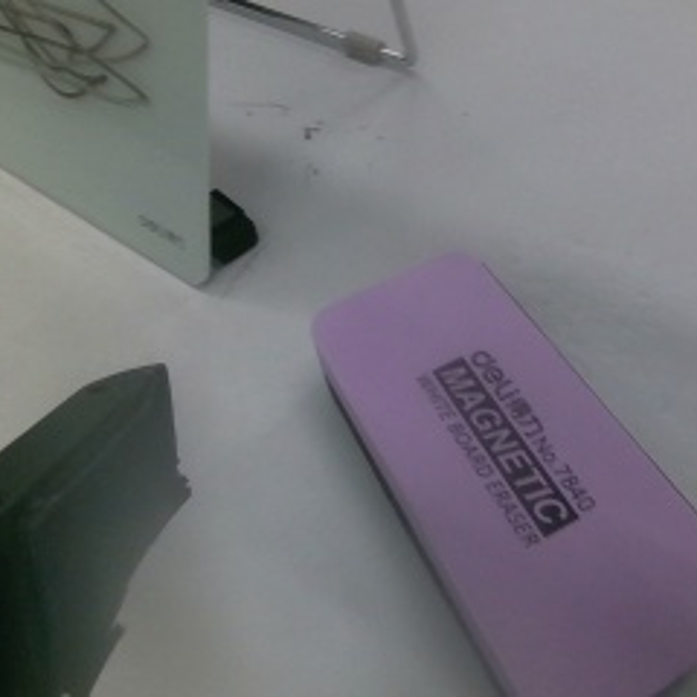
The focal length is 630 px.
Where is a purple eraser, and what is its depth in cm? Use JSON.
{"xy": [596, 585], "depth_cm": 12.1}
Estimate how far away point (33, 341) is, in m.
0.202
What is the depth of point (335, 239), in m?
0.219
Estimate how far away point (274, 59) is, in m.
0.289
